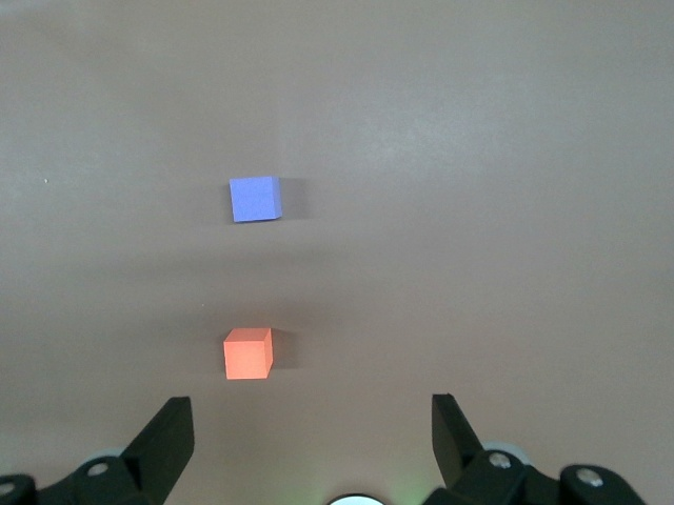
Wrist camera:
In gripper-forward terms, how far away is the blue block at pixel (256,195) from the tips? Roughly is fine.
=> Around 42 cm
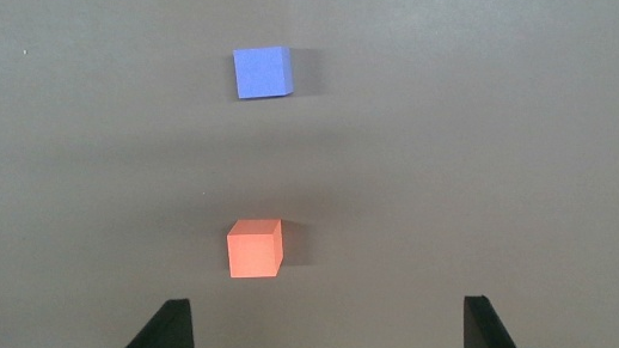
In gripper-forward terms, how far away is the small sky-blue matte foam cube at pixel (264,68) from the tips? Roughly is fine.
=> Around 42 cm
